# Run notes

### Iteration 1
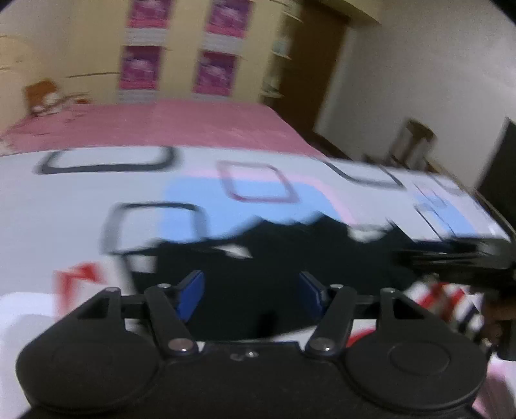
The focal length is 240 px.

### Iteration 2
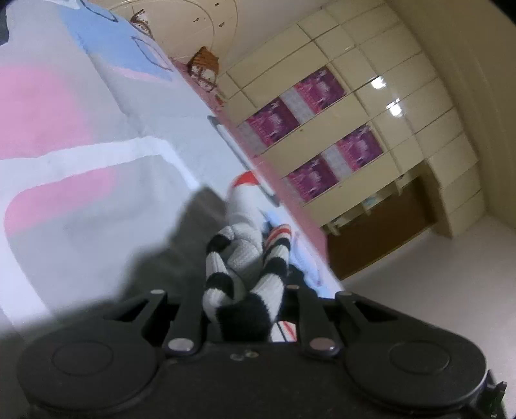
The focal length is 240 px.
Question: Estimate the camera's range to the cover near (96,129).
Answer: 161 mm

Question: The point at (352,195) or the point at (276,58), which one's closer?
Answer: The point at (276,58)

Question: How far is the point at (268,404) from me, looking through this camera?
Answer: 40 mm

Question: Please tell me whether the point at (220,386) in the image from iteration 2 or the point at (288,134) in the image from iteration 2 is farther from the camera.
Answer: The point at (288,134) in the image from iteration 2

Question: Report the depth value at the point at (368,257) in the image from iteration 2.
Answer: 3344 mm

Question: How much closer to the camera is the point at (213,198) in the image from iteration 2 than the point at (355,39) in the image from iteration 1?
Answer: 2176 mm

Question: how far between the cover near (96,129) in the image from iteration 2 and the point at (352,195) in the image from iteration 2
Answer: 2746 mm

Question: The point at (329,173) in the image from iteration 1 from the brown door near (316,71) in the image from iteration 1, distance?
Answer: 3078 mm

